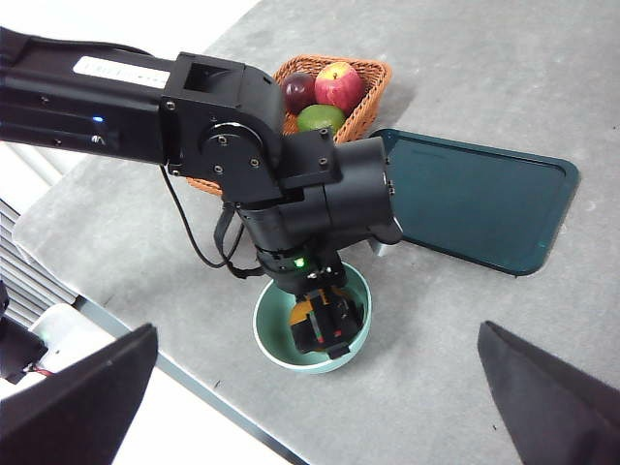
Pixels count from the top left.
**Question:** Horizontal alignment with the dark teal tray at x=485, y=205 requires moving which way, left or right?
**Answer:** right

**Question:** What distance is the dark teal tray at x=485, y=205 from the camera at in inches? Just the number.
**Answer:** 19.7

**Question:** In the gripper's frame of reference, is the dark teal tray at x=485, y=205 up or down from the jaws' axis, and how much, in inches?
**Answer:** down: 3.2

